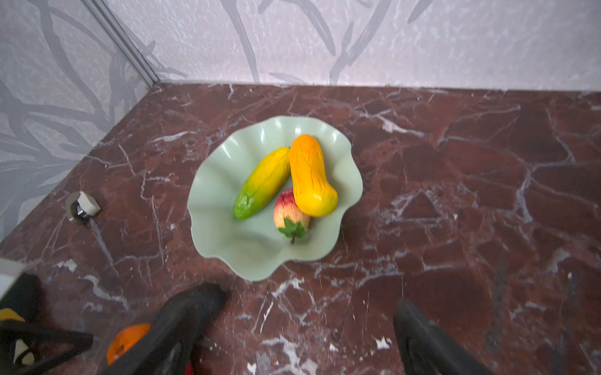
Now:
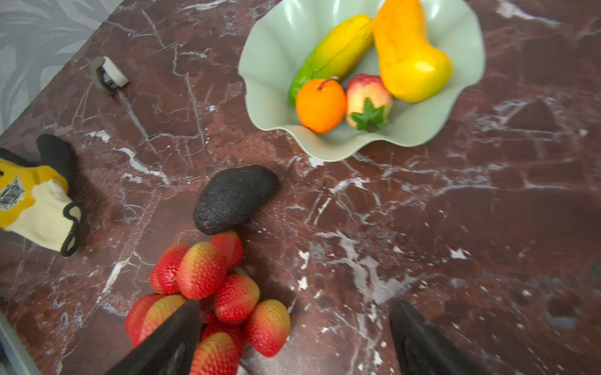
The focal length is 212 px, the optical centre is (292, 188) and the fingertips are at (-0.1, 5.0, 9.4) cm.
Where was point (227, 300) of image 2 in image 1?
out of view
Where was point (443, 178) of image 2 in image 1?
[362, 270]
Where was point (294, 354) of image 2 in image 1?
out of view
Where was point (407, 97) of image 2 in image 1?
[314, 215]
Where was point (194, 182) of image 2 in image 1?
[152, 303]
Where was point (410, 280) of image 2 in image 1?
out of view
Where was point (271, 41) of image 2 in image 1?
[214, 172]
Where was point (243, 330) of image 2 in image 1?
out of view
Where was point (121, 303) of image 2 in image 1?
out of view
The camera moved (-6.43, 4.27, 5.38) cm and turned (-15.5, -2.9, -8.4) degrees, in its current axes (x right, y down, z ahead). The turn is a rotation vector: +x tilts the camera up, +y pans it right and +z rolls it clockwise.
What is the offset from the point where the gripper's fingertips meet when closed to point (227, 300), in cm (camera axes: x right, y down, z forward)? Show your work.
Same point in image 1: out of view, so can't triangulate
Depth by eye ≈ 16.7 cm
Right of the camera ≈ -5.1 cm
Down from the camera ≈ 8.3 cm
Offset = (right, down, depth) - fingertips = (-5.1, 8.3, 16.7) - (-0.1, 5.0, 9.4) = (-5.0, 3.3, 7.3) cm
Between the fingers? no
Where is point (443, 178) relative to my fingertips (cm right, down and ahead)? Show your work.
Same point in image 1: (362, 270)
Lens distortion: small
Corrected for the turn = (362, 270) rotated by (15.5, 2.9, 8.4) degrees = (361, 219)
Disparity in x = 361 - 443 = -82 px
Pixels from centre = 361 - 292 = 69 px
Depth = (focal length · move right - pixels from centre · move ahead) / disparity = (212 · (-6.43) - 69 · 5.38) / (-82) = (-1363.16 - 371.22) / (-82) = -1734.38 / (-82) = 21.2 cm
Right of the camera = (x - centre x) · depth / focal length = (443 - 292) · 21.2 / 212 = 15.1 cm
Down from the camera = (y - centre y) · depth / focal length = (178 - 188) · 21.2 / 212 = -1.0 cm
Offset = (right, down, depth) - fingertips = (15.1, -1.0, 21.2) - (-0.1, 5.0, 9.4) = (15.2, -6.0, 11.8) cm
Between the fingers? no
